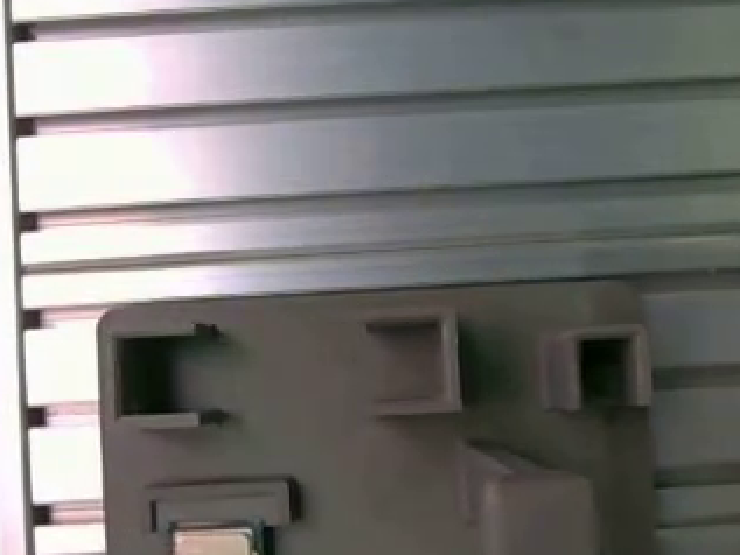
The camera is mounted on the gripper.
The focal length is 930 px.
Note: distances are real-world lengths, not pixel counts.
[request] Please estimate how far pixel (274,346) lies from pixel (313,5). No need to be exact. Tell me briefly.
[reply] Approximately 14 cm.
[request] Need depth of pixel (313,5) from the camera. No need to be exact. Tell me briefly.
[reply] Approximately 39 cm.
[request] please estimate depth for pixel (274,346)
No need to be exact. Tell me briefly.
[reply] Somewhere near 37 cm.
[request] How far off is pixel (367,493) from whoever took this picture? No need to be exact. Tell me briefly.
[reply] Close to 36 cm.
